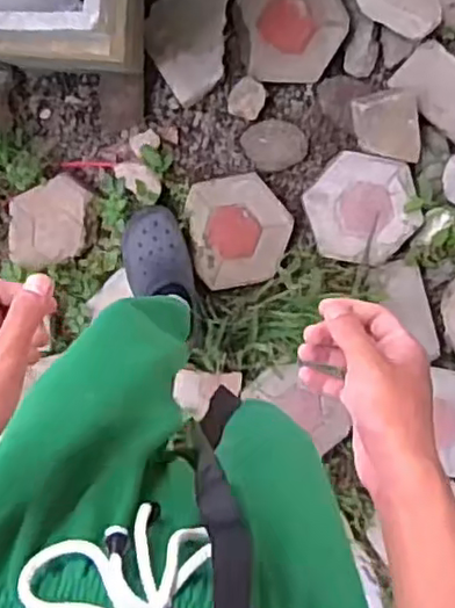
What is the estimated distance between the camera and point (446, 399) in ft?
4.621

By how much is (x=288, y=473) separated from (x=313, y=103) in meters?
0.846

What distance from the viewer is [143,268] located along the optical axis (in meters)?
1.281

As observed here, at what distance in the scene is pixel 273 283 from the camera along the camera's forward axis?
1315 millimetres

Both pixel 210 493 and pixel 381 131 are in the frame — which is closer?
pixel 210 493

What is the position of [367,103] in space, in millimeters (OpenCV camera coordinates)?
(241, -348, 1254)

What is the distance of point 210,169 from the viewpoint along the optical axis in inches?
52.39

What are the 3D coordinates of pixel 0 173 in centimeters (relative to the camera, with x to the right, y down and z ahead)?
(-42.1, -24.3, 131.3)

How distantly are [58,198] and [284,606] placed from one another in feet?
3.284

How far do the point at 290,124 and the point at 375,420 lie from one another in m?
0.918

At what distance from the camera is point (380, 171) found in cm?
128.9

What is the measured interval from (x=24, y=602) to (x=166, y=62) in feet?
3.398

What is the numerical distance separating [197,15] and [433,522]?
1009mm

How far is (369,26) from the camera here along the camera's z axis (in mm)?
1270

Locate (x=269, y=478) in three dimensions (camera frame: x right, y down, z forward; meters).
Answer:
(0.034, 0.142, 0.600)

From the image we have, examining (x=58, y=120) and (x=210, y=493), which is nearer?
(x=210, y=493)

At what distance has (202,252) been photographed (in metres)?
1.316

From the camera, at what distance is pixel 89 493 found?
1.659ft

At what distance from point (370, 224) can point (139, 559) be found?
99.2 centimetres

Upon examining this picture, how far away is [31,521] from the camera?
1.557 feet
